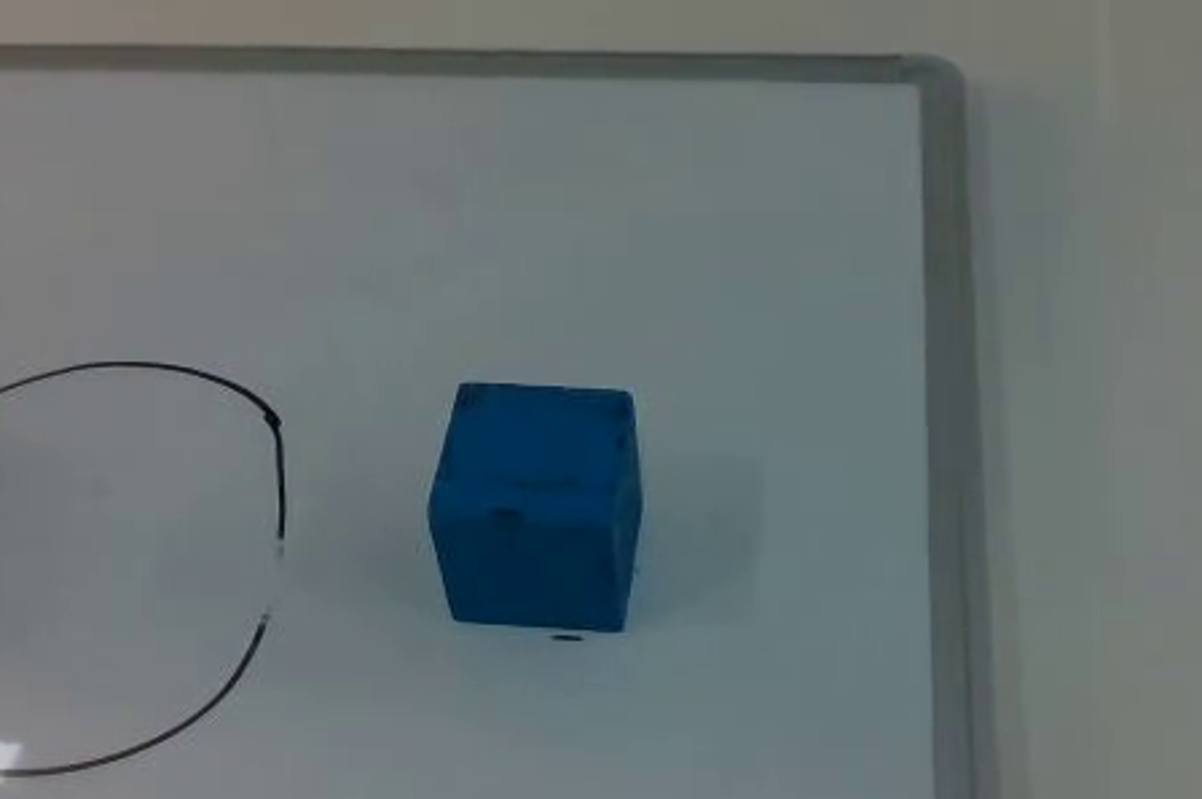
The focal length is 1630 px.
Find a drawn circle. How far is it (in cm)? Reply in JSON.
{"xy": [73, 540], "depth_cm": 49.2}
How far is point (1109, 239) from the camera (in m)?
0.567
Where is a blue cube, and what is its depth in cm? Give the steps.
Location: (537, 483)
Edge pixels: (528, 627), (542, 386)
Apparent size = sqrt((542 - 528)^2 + (627 - 386)^2) = 241 px
True size: about 6.8 cm
Depth = focal length * true size / apparent size = 1630 * 6.8 / 241 = 46.0 cm
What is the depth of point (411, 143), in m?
0.608
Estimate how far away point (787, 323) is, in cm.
53.9
